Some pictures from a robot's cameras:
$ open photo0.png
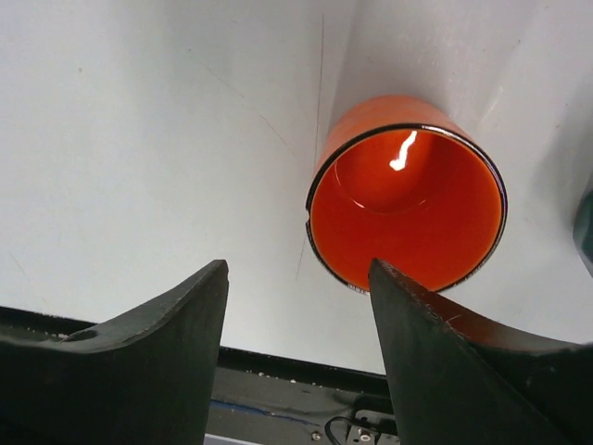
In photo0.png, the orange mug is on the right.
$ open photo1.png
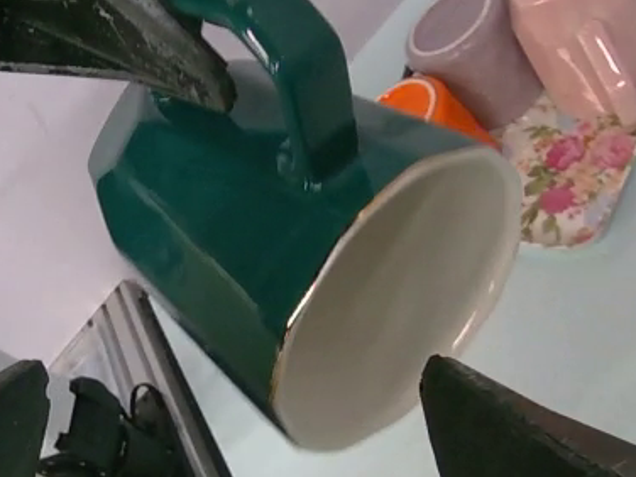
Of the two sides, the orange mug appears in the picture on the right.
